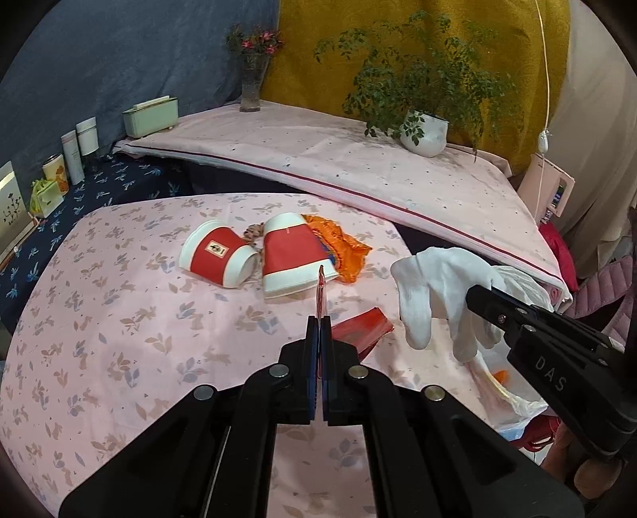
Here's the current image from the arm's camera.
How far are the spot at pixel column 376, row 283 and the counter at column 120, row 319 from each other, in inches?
13.0 in
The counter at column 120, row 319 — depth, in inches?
8.5 in
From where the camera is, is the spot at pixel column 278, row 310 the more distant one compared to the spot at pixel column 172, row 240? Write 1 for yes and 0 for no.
0
